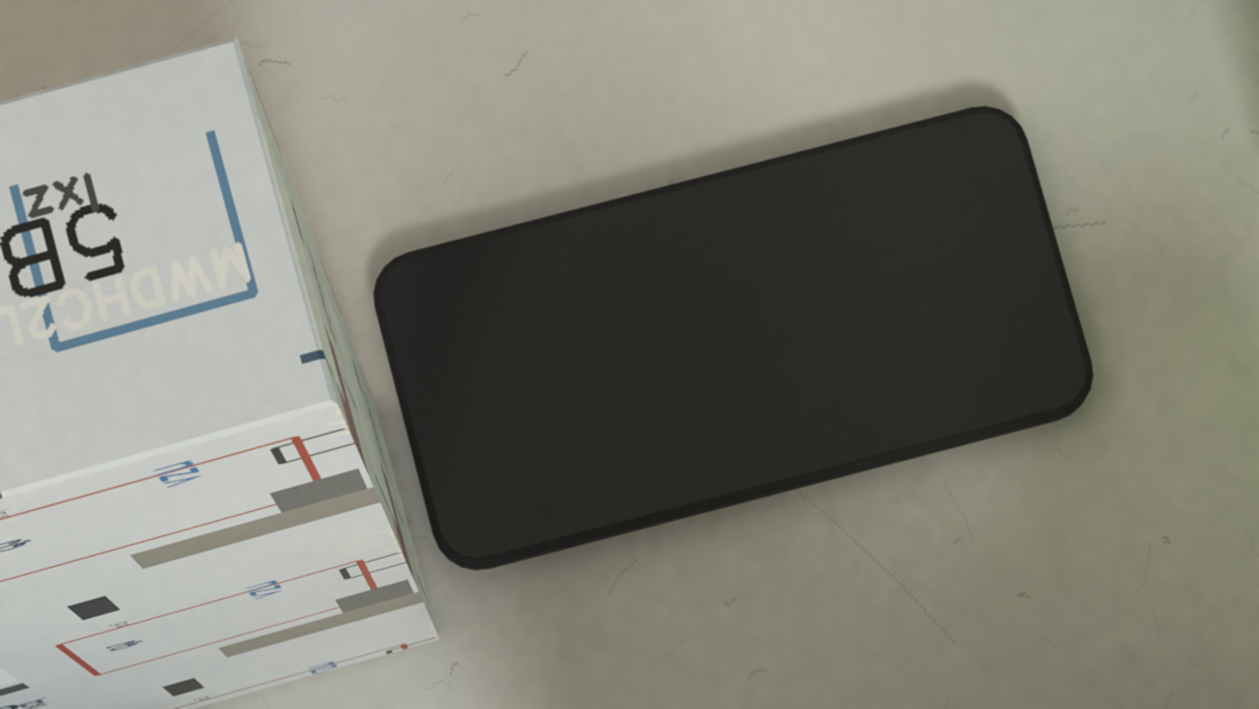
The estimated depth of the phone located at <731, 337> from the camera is 0.89m.
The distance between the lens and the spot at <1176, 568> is 0.89m.
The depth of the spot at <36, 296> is 0.58m.
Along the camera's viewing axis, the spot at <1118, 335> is 0.90m out.
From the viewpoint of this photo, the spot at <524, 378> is 0.89m away.
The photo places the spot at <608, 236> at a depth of 0.89m.
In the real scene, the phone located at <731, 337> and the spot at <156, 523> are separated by 0.28m, point to point.
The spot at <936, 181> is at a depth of 0.89m.
